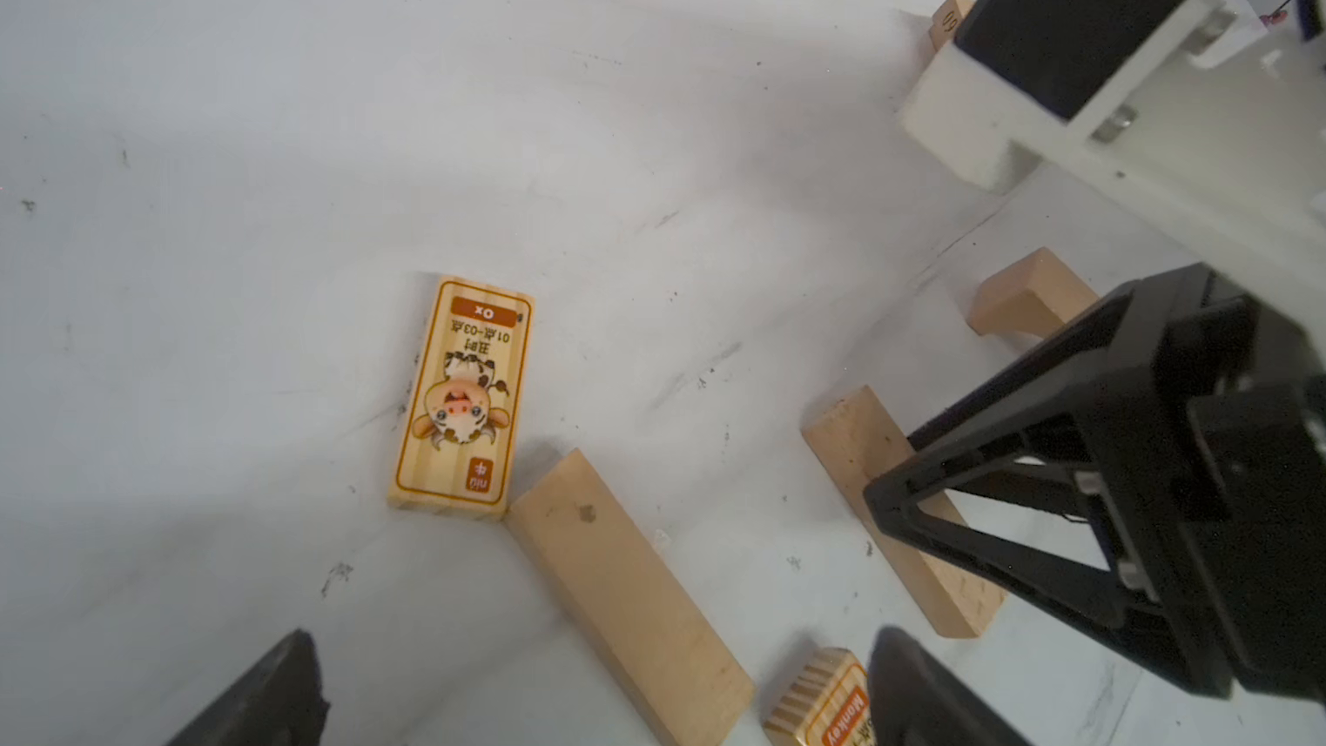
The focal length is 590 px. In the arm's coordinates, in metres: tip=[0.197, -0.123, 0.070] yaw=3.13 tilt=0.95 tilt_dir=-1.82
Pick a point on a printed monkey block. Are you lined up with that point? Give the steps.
Printed monkey block: pixel (830, 727)
Spot straight below the gripper: (512, 657)
Gap right in the picture: about 0.082 m
Gap up in the picture: about -0.016 m
Picture right, in the arm's axes = (cos(yaw), sin(yaw)) = (cos(3.13), sin(3.13)) = (-1.000, 0.012)
Picture up, in the arm's axes = (-sin(yaw), cos(yaw)) = (-0.012, -1.000)
Move = gap right * picture right + gap up * picture up = 0.082 * (-1.000, 0.012) + (-0.016) * (-0.012, -1.000) = (-0.082, 0.017) m
Goal = tip + move = (0.197, -0.123) + (-0.082, 0.017) = (0.115, -0.106) m
Distance to move = sqrt((-0.082)^2 + 0.017^2) = 0.084 m
Lined up (within 0.02 m)? 0.084 >= 0.02, so no
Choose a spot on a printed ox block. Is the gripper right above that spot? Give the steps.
Printed ox block: pixel (464, 400)
Spot straight below the gripper: (512, 657)
Gap right in the picture: about -0.020 m
Gap up in the picture: about 0.058 m
Picture right, in the arm's axes = (cos(yaw), sin(yaw)) = (cos(3.13), sin(3.13)) = (-1.000, 0.012)
Picture up, in the arm's axes = (-sin(yaw), cos(yaw)) = (-0.012, -1.000)
Move = gap right * picture right + gap up * picture up = -0.020 * (-1.000, 0.012) + 0.058 * (-0.012, -1.000) = (0.019, -0.058) m
Goal = tip + move = (0.197, -0.123) + (0.019, -0.058) = (0.216, -0.181) m
Distance to move = sqrt(0.019^2 + (-0.058)^2) = 0.061 m
Lined up (within 0.02 m)? 0.061 >= 0.02, so no
